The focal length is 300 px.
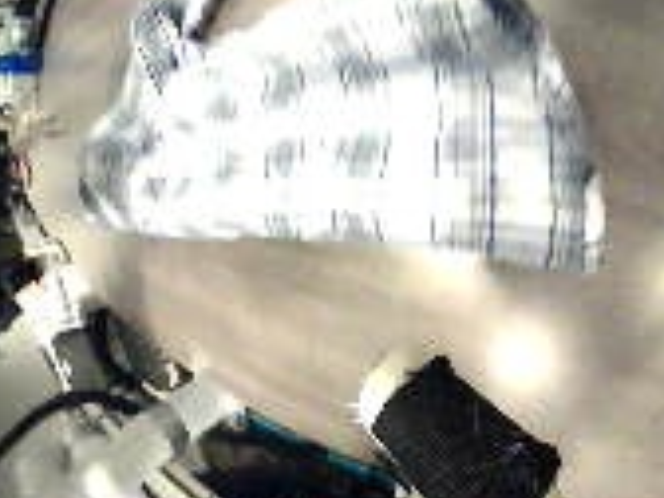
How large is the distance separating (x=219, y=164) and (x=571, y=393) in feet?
1.17

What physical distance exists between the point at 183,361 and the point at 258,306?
239mm

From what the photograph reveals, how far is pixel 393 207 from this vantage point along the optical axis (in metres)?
0.17

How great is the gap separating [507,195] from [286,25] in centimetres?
17.8

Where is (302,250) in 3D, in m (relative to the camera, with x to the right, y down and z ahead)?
(-0.026, 0.002, 0.264)

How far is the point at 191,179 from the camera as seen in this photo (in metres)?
0.28

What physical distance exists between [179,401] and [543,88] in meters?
0.63

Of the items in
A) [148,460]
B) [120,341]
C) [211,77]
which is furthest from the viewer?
[120,341]

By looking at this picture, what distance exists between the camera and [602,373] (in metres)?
0.16

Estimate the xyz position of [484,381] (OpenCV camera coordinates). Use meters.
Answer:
(0.122, 0.106, 0.208)

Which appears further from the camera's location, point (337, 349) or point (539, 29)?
point (337, 349)

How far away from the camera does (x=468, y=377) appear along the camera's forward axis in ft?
0.70

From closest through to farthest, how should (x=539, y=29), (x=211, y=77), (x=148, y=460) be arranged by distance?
(x=539, y=29)
(x=211, y=77)
(x=148, y=460)

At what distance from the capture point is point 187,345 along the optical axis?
0.41 m

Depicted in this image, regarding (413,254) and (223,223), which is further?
(223,223)

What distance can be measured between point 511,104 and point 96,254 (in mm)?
718

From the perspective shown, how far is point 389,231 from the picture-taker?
0.575ft

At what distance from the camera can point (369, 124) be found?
0.19 metres

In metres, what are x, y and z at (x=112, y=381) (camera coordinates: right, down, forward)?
(-1.304, 0.757, 1.422)

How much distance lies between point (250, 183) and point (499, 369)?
245mm

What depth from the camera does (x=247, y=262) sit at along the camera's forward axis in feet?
0.99

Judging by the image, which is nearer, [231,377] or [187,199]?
[187,199]

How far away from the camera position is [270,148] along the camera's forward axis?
22.7 centimetres
